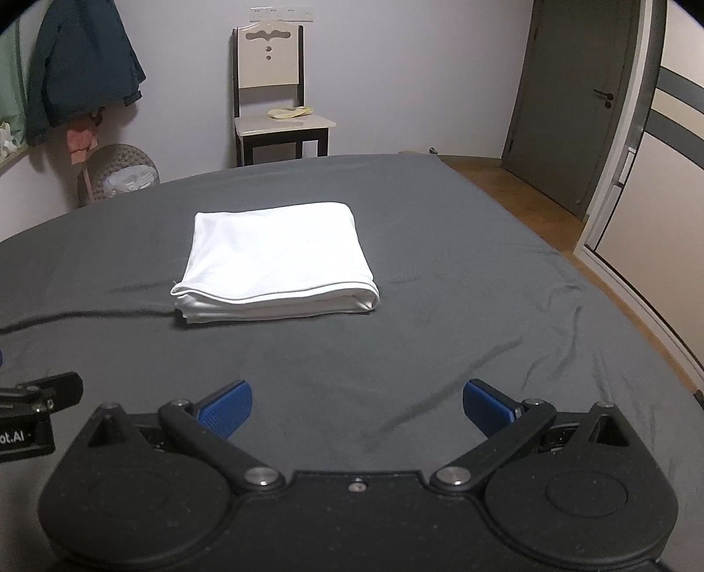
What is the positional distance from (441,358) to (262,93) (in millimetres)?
1623

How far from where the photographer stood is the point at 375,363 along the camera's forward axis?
0.307 m

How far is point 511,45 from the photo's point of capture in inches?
63.73

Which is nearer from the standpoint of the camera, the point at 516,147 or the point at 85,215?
the point at 85,215

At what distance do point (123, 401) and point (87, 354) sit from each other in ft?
0.295

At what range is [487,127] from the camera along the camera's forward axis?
2.072m

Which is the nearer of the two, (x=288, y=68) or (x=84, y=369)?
(x=84, y=369)

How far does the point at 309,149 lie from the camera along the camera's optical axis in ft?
5.454

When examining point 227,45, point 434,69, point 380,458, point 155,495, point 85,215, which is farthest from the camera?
point 434,69

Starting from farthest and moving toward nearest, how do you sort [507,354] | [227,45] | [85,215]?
[227,45] > [85,215] > [507,354]

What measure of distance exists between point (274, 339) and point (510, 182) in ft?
7.931

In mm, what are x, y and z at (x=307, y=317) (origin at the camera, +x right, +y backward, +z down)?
(-55, -345, 12)

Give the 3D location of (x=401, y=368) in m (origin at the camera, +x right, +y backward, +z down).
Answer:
(0.039, -0.305, 0.059)

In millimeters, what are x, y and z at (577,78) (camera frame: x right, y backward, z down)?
(1447, -1424, -1510)

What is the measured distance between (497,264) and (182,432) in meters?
0.468

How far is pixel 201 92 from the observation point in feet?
4.076

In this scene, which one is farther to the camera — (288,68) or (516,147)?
(516,147)

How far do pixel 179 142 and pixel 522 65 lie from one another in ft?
7.870

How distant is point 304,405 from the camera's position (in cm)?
26.7

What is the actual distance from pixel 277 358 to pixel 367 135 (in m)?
1.849

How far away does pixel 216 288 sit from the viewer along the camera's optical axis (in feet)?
1.000

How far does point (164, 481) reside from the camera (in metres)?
0.048

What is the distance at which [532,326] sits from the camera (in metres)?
0.364
